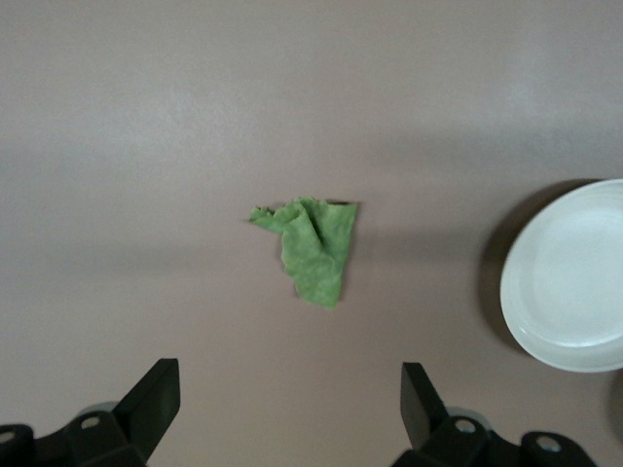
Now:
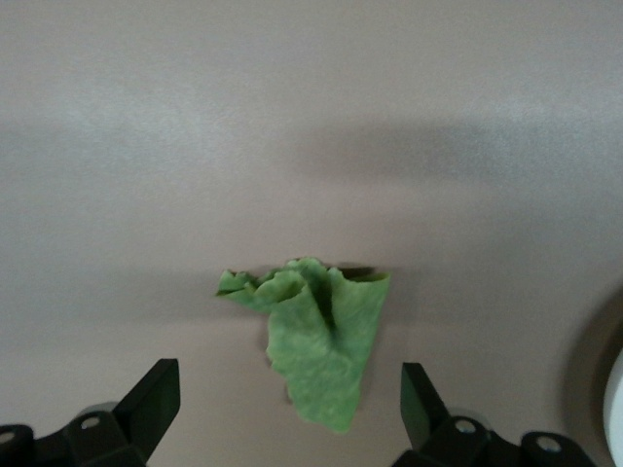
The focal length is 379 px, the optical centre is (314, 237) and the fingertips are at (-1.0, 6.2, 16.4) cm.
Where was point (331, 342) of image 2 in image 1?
[321, 247]
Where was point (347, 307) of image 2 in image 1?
[329, 222]
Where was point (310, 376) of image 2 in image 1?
[309, 273]
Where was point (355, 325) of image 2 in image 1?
[336, 235]
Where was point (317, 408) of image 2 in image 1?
[314, 293]
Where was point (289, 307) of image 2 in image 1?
[294, 225]
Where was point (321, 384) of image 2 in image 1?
[316, 277]
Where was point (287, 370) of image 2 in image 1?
[294, 271]
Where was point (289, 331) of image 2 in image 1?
[295, 242]
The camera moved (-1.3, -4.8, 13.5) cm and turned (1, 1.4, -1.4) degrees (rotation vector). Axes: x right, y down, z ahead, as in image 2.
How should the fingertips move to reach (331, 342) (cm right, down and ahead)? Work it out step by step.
Match in image 1: (321, 247)
Lens distortion: small
Corrected for the turn = (321, 247) rotated by (-1, -1.4, 1.4) degrees = (311, 254)
Shift in y = 254 - 342 = -88 px
Pixels from centre = 254 - 237 = 17 px
Depth = (focal length * move down - pixels from centre * move ahead) / shift = (379 * (-4.8) - 17 * 13.5) / (-88) = (-1819.2 - 229.5) / (-88) = -2048.7 / (-88) = 23.3 cm
Right of the camera = (x - centre x) * depth / focal length = (331 - 314) * 23.3 / 379 = 1.0 cm
Down from the camera = (y - centre y) * depth / focal length = (342 - 237) * 23.3 / 379 = 6.5 cm
From the fingertips = (right, down, depth) - fingertips = (1.0, 6.5, 23.3) - (-1.0, 6.2, 16.4) = (2.0, 0.3, 6.9) cm
Between the fingers? no
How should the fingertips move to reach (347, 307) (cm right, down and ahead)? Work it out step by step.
Match in image 1: (329, 222)
Lens distortion: small
Corrected for the turn = (329, 222) rotated by (-1, -1.4, 1.4) degrees = (320, 229)
Shift in y = 229 - 307 = -78 px
Pixels from centre = 229 - 237 = -8 px
Depth = (focal length * move down - pixels from centre * move ahead) / shift = (379 * (-4.8) - (-8) * 13.5) / (-78) = (-1819.2 - (-108)) / (-78) = -1711.2 / (-78) = 21.9 cm
Right of the camera = (x - centre x) * depth / focal length = (347 - 314) * 21.9 / 379 = 1.9 cm
Down from the camera = (y - centre y) * depth / focal length = (307 - 237) * 21.9 / 379 = 4.0 cm
From the fingertips = (right, down, depth) - fingertips = (1.9, 4.0, 21.9) - (-1.0, 6.2, 16.4) = (2.9, -2.2, 5.5) cm
Between the fingers? no
